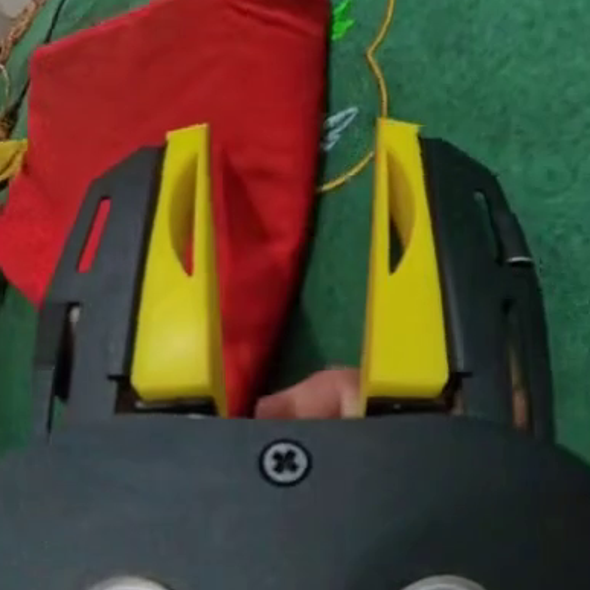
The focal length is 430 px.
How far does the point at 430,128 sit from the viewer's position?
0.163m

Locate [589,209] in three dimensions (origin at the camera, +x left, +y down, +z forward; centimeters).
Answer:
(-9.9, -2.1, 12.4)

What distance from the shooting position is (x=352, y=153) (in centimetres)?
18.8

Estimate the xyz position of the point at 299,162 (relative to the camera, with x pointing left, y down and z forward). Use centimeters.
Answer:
(-0.2, -6.0, 18.9)

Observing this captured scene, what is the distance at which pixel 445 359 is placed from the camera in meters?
0.072

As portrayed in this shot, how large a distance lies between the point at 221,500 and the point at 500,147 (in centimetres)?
14.8

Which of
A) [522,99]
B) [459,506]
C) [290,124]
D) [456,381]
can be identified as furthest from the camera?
[290,124]

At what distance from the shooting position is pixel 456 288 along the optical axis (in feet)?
0.258

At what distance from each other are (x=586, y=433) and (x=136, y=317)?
0.136 meters

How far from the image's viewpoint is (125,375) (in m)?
0.071

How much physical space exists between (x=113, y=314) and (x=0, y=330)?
50.0 centimetres

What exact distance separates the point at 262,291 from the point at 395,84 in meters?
0.110

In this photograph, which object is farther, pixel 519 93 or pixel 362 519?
pixel 519 93

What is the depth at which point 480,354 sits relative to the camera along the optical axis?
2.81 inches

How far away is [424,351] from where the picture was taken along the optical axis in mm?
73

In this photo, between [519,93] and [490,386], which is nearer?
[490,386]

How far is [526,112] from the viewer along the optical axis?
137 mm

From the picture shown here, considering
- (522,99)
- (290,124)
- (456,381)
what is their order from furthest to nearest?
(290,124), (522,99), (456,381)

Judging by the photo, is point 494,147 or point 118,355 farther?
point 494,147

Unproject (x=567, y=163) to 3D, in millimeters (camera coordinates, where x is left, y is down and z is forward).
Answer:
(-97, -39, 128)

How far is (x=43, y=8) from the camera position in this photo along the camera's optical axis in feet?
2.230

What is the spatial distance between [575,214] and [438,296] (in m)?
0.087
